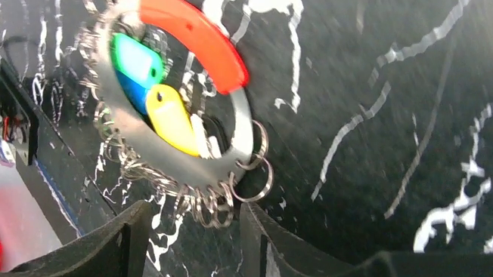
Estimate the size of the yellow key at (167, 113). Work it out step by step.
Real size ≈ 4.1 cm
Edges: (155, 85), (184, 152)
Size in pixels = sqrt((184 - 155)^2 + (152 - 85)^2) = 73 px
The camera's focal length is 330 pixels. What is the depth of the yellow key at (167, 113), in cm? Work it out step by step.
Depth = focal length * real size / size in pixels = 330 * 4.1 / 73 = 18.5 cm
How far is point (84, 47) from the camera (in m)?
0.253
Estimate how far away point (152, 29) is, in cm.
19.4
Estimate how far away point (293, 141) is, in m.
0.144
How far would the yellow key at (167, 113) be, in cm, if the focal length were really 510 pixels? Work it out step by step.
Depth = focal length * real size / size in pixels = 510 * 4.1 / 73 = 28.6 cm
